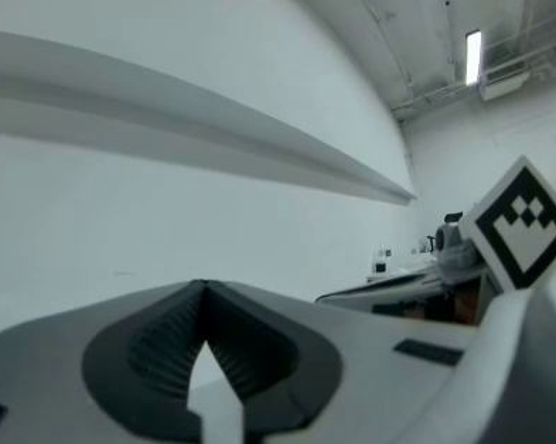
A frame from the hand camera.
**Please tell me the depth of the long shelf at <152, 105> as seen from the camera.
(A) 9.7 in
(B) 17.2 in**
B

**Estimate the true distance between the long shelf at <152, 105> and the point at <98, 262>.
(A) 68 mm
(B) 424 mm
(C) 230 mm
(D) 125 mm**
B

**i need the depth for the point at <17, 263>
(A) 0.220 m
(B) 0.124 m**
A

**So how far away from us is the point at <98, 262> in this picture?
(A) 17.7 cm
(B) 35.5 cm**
B

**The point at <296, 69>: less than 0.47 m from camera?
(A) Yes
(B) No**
B

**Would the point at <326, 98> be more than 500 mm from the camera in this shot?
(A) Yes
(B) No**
A

